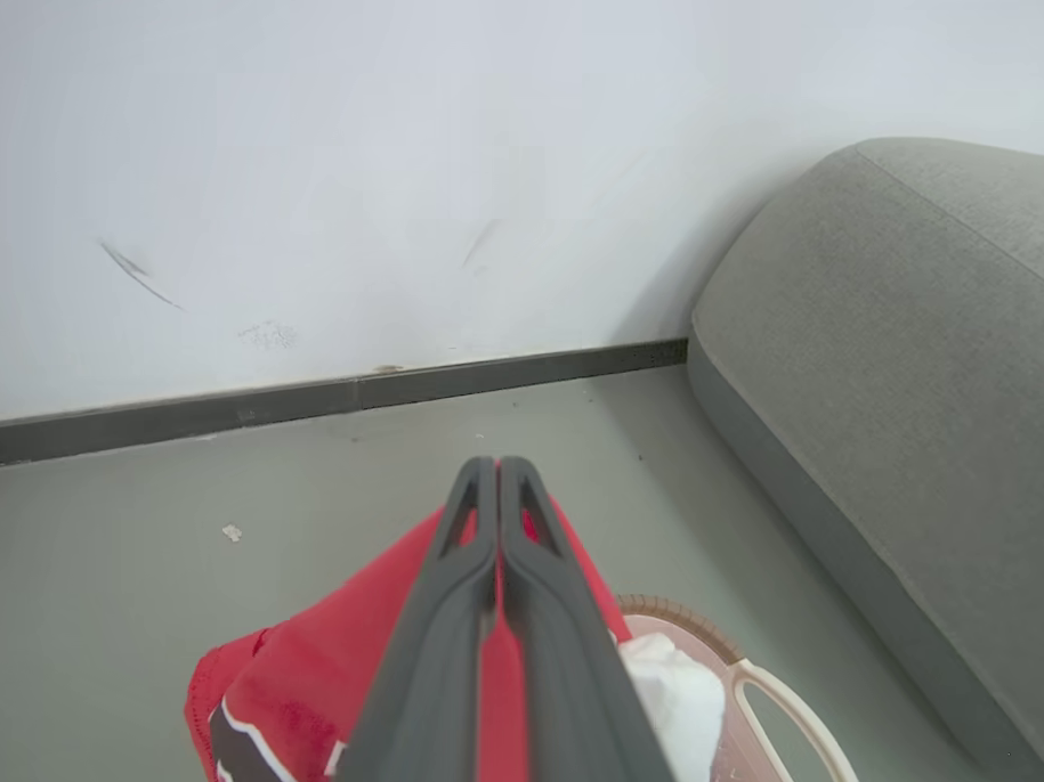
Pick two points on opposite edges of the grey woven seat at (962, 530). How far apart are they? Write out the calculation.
Actual span ≈ 51.5 cm
Edge pixels: (962, 144), (962, 746)
Span in the image = 746 − 144 = 602 px
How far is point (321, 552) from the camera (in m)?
0.467
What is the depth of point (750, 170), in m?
0.544
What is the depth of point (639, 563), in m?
0.537
